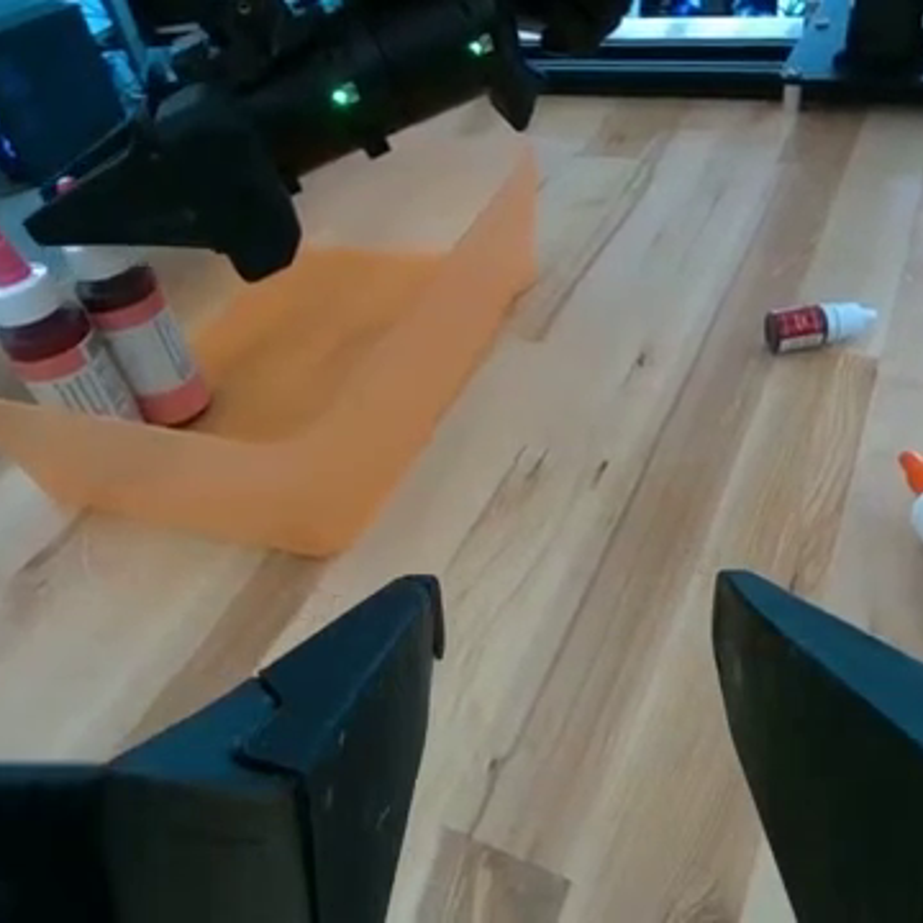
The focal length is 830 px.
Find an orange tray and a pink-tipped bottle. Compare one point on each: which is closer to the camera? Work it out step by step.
Orange tray: pixel (339, 347), depth: about 43.7 cm
Pink-tipped bottle: pixel (55, 349), depth: about 33.6 cm
Comparison: 33.6 < 43.7
Closer: pink-tipped bottle
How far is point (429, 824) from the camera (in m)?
0.244
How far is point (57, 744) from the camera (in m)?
0.282
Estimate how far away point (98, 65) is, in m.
2.979
